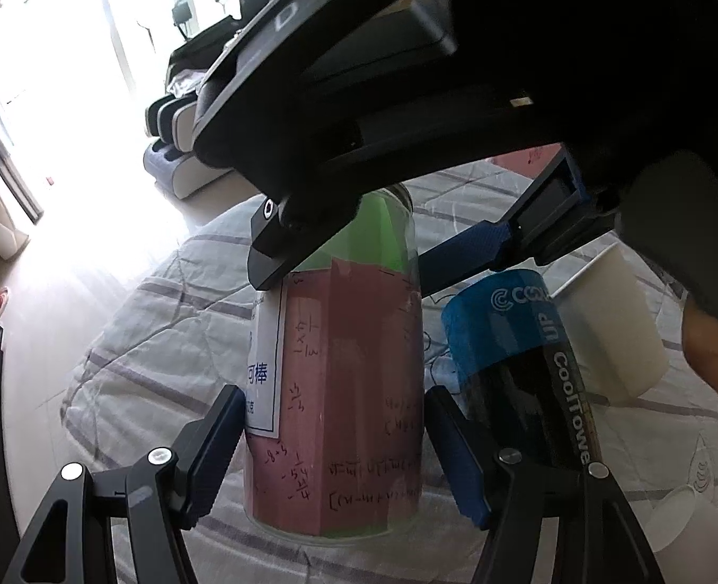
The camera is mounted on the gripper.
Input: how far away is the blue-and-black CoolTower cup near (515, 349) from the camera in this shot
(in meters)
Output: Around 0.117 m
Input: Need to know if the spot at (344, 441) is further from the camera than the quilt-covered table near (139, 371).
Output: No
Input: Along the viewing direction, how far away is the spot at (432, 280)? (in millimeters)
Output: Around 129 mm
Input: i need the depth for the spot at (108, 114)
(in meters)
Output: Around 1.711 m
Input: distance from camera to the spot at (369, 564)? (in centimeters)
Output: Around 11.1 cm
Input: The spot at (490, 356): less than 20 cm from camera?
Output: Yes
